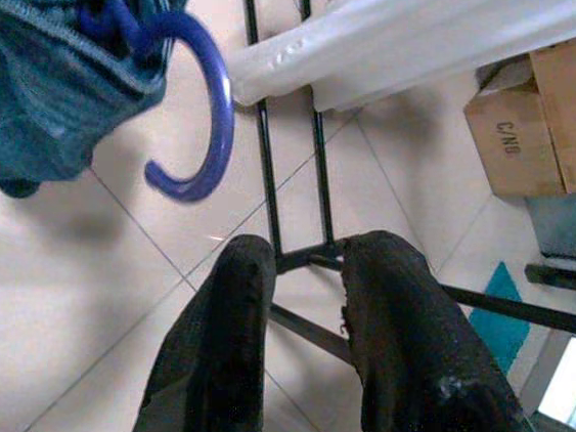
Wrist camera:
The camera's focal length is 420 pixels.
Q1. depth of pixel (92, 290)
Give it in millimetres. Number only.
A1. 656

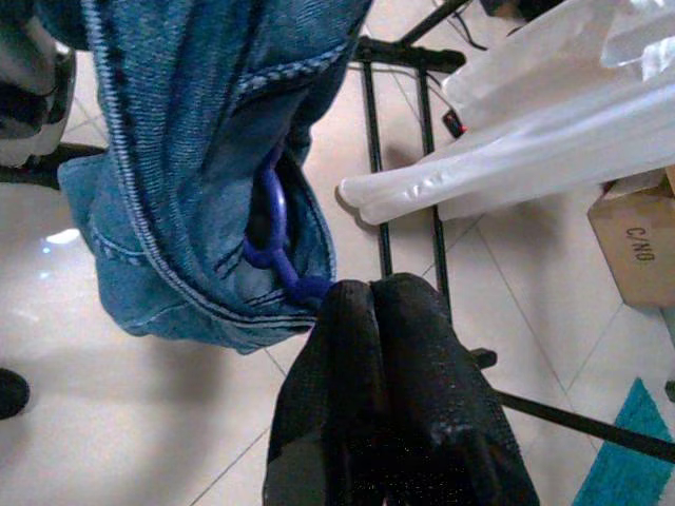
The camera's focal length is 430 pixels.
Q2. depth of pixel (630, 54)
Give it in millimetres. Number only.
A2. 407

